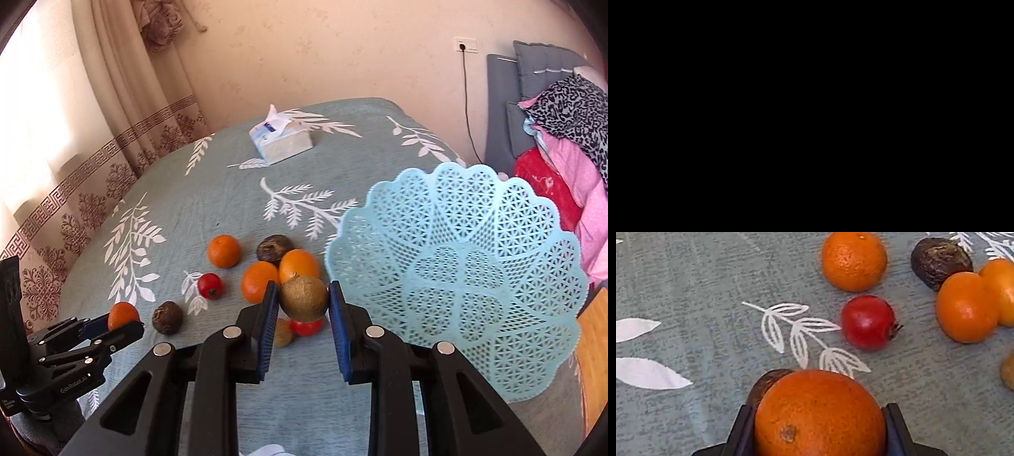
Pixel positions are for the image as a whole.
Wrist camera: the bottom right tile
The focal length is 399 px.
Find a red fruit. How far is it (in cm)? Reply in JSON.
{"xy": [869, 322], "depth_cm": 19.9}
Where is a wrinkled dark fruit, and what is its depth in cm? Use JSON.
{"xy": [941, 263], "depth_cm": 24.0}
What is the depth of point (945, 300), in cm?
21.7
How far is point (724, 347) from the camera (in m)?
0.199
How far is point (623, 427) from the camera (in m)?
0.161
